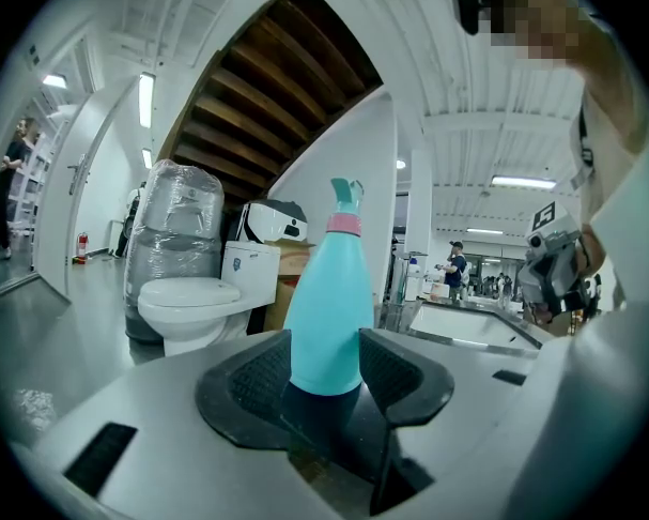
Q: What's the distance to the spray bottle at x=327, y=303 from the camera position? Measure in centimeters.
A: 10.3 cm
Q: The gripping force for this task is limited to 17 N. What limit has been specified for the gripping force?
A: 17 N
Q: What's the distance from my viewpoint to the point at x=220, y=124? Measure in centimeters.
A: 109.4 cm
Q: In this picture, how far from the camera is the point at x=337, y=315? Measure in centimeters.
A: 10.2 cm
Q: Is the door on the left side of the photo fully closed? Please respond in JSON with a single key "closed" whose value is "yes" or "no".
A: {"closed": "no"}
Q: Estimate the real-world distance between the point at x=383, y=275 and the point at x=284, y=125. Measure in centimeters.
A: 169.1 cm
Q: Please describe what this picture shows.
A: A wide-angle view from a gripper shows a turquoise bottle with a pink collar between dark gripper jaws, with a white toilet, plastic-wrapped items and several people in a bright indoor space behind it.
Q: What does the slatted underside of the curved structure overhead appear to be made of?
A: Wood
